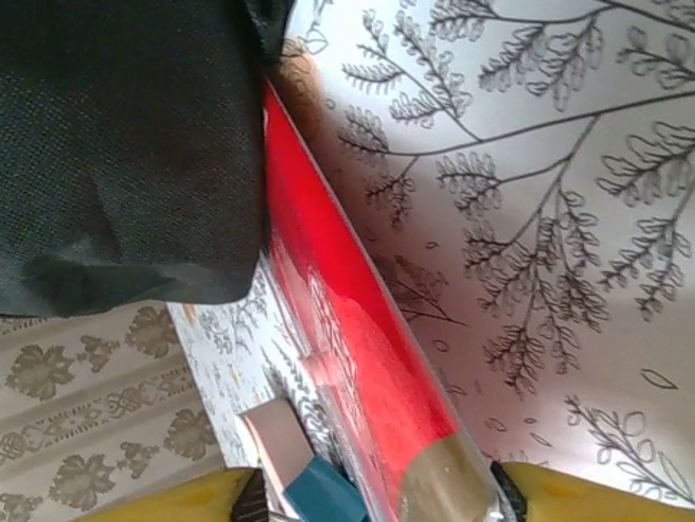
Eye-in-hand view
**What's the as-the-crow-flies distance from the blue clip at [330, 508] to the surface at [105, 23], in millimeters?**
~193mm

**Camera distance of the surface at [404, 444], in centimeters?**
That's 9.4cm.

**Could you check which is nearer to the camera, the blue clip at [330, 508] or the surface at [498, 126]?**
It looks like the surface at [498, 126] is nearer.

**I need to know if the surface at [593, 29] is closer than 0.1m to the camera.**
yes

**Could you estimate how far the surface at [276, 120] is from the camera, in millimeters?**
Depth: 164mm.

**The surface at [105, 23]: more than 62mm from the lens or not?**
yes

